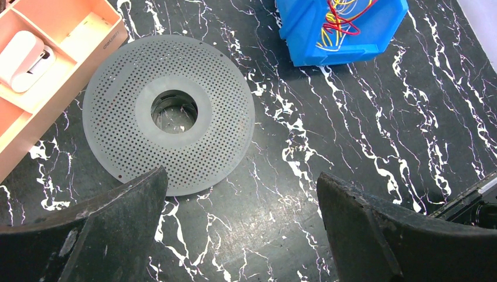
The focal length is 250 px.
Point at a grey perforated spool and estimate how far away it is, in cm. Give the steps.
Location: (163, 64)
Opposite edges: (86, 89), (251, 137)
Size in pixels = √((251 - 86)² + (137 - 89)²) = 172 px
Actual size ≈ 19.7 cm
Distance from the camera = focal length · actual size / size in pixels = 250 · 19.7 / 172 = 28.6 cm
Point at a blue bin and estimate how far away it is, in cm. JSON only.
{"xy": [302, 13], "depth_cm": 34.9}
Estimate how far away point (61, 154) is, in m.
0.325
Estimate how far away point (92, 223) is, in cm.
7.8
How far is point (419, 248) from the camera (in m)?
0.062
